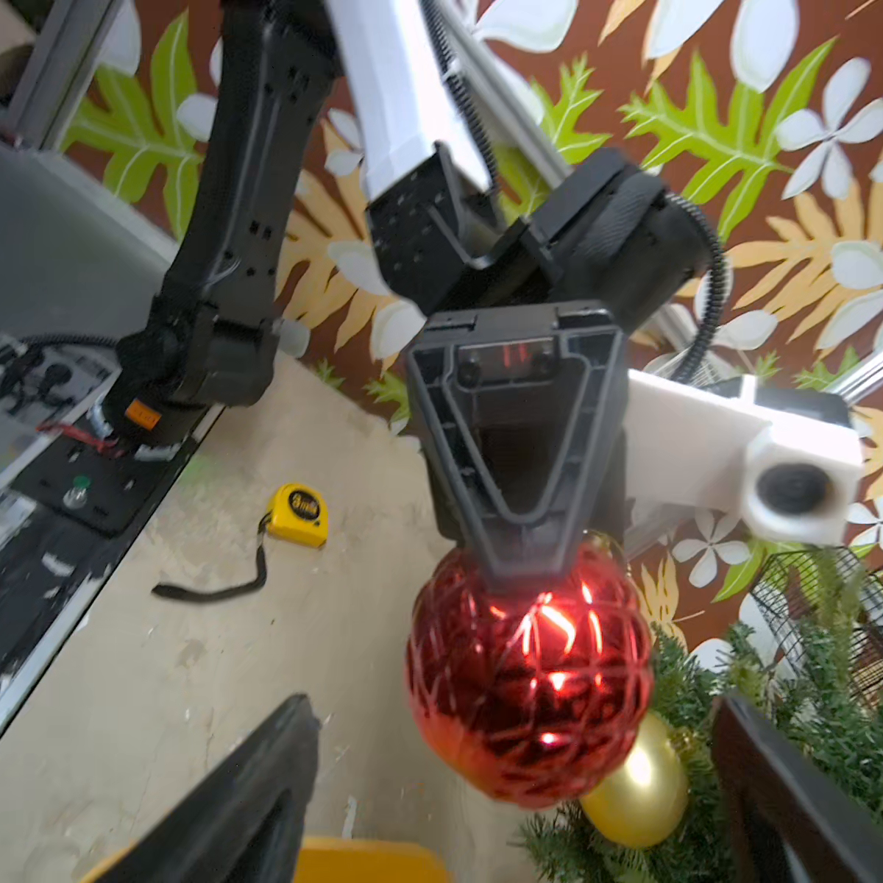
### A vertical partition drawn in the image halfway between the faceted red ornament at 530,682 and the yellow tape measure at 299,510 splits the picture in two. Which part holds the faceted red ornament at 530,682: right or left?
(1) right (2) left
1

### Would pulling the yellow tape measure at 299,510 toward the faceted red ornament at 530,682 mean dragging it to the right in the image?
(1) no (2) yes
2

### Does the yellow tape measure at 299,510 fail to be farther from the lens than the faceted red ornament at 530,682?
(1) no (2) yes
1

